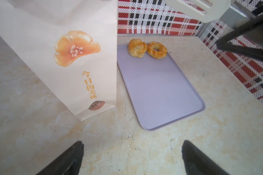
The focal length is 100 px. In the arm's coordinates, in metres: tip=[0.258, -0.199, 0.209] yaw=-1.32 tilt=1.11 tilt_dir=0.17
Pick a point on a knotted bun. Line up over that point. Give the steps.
Knotted bun: pixel (137, 47)
Spot straight below the gripper: (118, 161)
Gap right in the picture ≈ 0.047 m
Gap up in the picture ≈ 0.373 m
Picture right, in the arm's axes = (cos(yaw), sin(yaw)) = (cos(-1.32), sin(-1.32)) = (0.248, -0.969)
Picture up, in the arm's axes = (-sin(yaw), cos(yaw)) = (0.969, 0.248)
Move = gap right · picture right + gap up · picture up = 0.047 · (0.248, -0.969) + 0.373 · (0.969, 0.248) = (0.373, 0.047) m
New position = tip + move = (0.258, -0.199) + (0.373, 0.047) = (0.631, -0.152) m
Length of the move = √(0.373² + 0.047²) = 0.376 m
Lined up before moving (within 0.02 m)? 0.376 ≥ 0.02, so no
